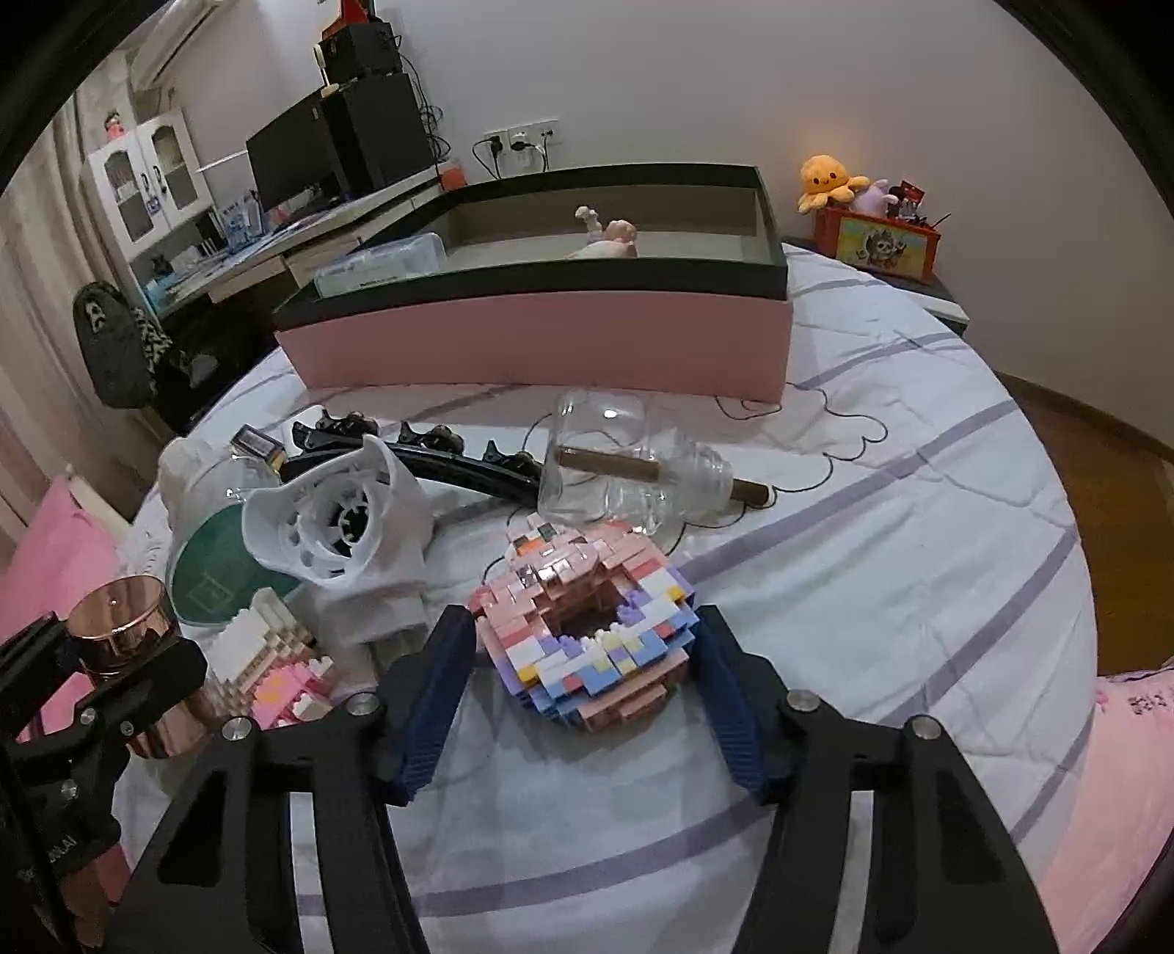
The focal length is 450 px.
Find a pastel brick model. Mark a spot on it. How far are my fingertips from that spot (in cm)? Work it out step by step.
Where the fingertips would meet: pixel (581, 627), depth ≈ 12.9 cm
Pastel brick model: pixel (577, 671), depth ≈ 9.5 cm
Forward = object depth − fingertip depth = 9.5 − 12.9 = -3.4 cm
Right of the fingertips ≈ -0.1 cm
Down from the fingertips ≈ 0.0 cm
Straight-line distance = √(forward² + right² + down²) = √((-3.4)² + (-0.1)² + 0.0²) = 3.4 cm
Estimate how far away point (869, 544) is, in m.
0.116
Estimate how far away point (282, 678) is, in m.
0.104
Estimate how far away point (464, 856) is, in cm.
8.2
